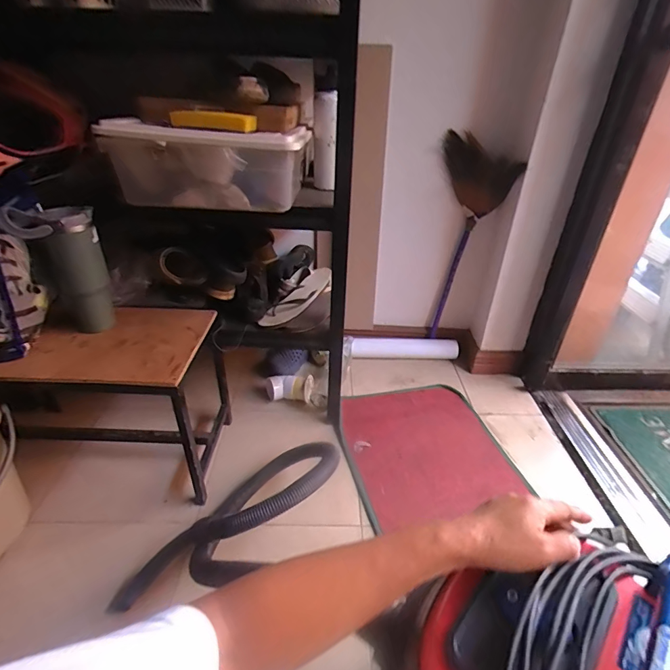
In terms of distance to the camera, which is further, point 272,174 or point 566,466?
point 566,466

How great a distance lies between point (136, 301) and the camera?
1.10 metres

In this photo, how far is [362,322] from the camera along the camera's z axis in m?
1.58

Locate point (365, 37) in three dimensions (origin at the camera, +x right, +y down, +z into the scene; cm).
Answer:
(8.0, -79.1, 108.0)

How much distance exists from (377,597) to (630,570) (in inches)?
8.72

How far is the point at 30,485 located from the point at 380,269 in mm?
1301

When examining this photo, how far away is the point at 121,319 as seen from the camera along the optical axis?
1022 mm

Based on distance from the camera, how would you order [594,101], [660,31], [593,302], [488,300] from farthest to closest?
1. [488,300]
2. [593,302]
3. [594,101]
4. [660,31]

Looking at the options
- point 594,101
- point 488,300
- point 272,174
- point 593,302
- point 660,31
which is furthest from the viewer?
point 488,300

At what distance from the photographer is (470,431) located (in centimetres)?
128.4

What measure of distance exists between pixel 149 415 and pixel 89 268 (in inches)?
20.44

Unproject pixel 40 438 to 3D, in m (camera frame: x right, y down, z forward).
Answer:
(-0.806, 0.283, 1.113)

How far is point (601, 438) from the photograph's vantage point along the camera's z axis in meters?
1.28

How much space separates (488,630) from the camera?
318mm

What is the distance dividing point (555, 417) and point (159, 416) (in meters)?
1.29

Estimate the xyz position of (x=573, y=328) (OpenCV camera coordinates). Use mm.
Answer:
(790, -21, 1345)

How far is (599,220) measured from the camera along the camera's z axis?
3.788ft

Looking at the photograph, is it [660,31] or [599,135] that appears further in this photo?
[599,135]

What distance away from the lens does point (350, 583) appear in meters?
0.32

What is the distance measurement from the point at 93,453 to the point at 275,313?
2.092 feet

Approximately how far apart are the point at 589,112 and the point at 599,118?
3.4cm

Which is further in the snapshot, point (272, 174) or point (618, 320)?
point (618, 320)

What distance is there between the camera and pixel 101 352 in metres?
0.91
